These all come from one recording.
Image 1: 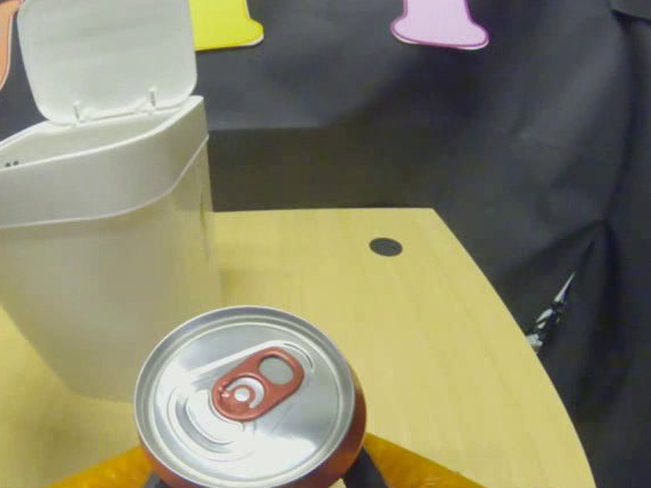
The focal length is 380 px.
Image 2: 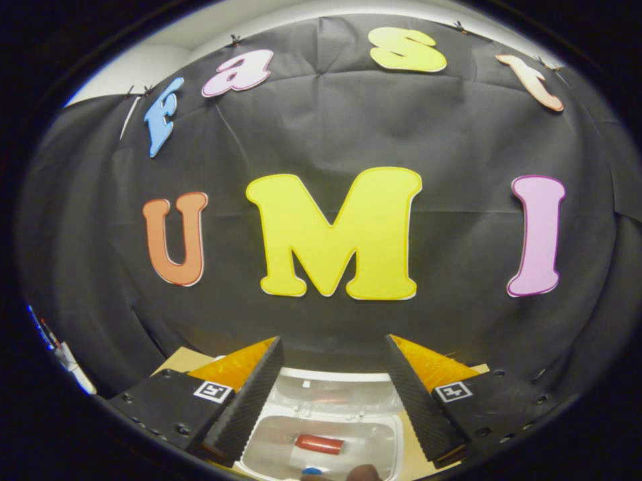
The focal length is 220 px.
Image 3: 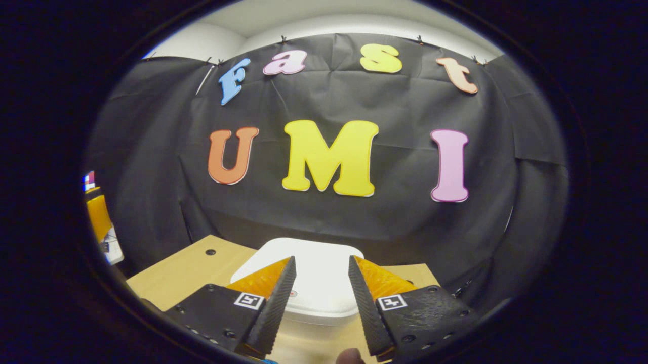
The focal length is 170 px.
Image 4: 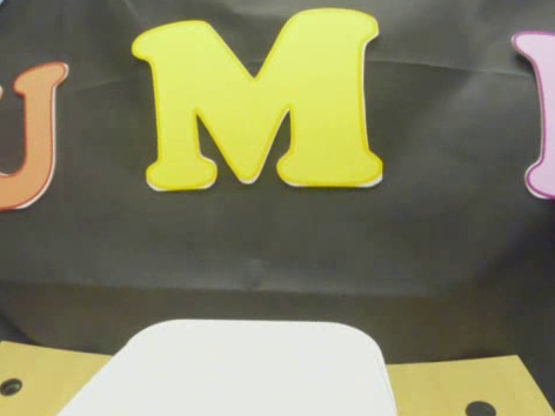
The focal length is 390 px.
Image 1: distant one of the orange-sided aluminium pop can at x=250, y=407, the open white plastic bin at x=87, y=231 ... the open white plastic bin
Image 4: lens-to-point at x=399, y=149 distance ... 48.0 cm
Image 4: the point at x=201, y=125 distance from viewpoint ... 50.5 cm
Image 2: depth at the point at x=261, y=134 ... 39.4 cm
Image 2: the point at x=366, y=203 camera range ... 37.1 cm
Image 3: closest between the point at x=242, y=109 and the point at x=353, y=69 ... the point at x=353, y=69
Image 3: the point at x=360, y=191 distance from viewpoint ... 53.6 cm
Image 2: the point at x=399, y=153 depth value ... 34.4 cm
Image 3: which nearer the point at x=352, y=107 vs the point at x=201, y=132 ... the point at x=352, y=107
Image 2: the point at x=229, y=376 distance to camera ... 8.2 cm
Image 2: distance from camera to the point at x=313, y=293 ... 42.7 cm
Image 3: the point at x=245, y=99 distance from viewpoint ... 59.7 cm
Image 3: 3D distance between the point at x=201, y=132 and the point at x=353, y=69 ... 85.0 cm
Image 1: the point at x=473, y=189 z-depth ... 65.7 cm
